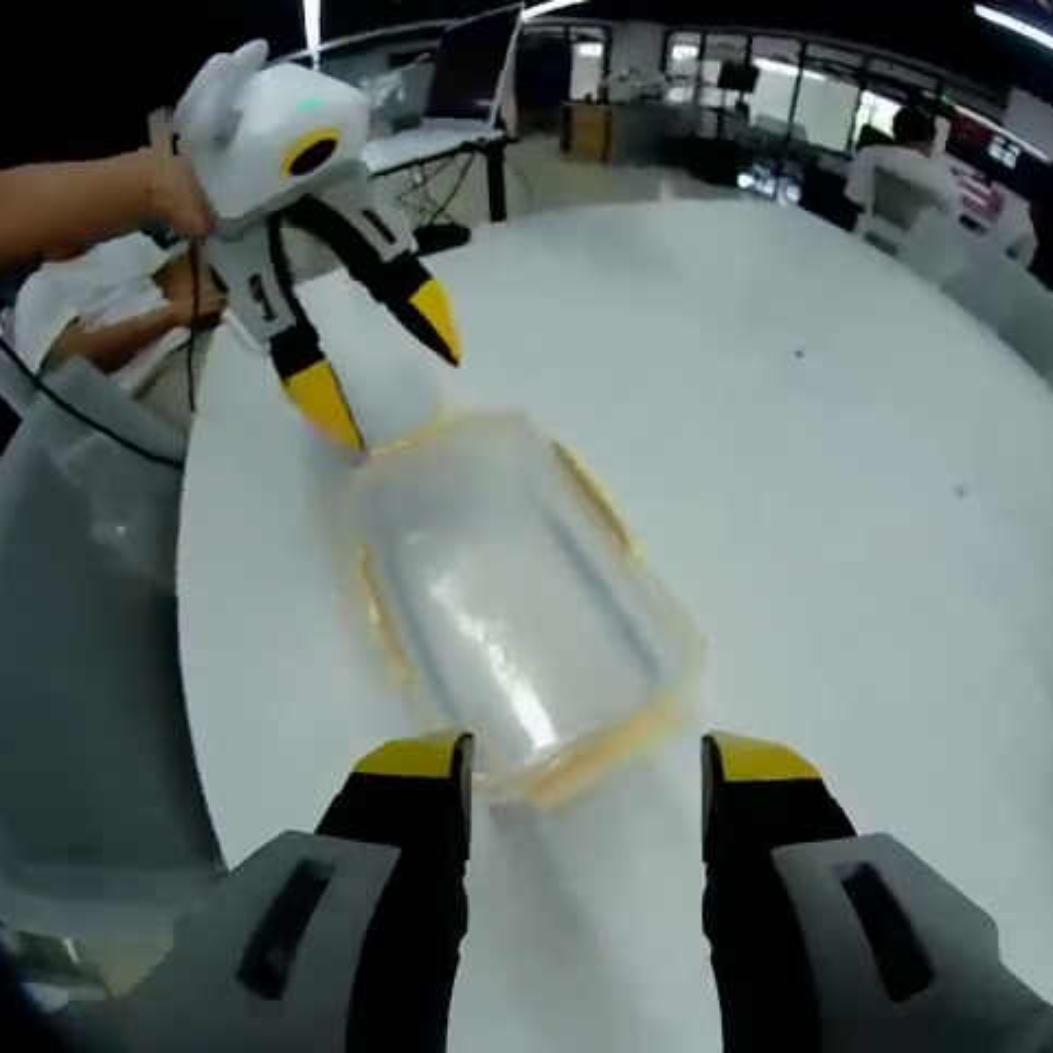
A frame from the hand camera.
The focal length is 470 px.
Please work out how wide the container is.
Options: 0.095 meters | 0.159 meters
0.159 meters
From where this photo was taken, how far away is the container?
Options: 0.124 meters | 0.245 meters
0.245 meters
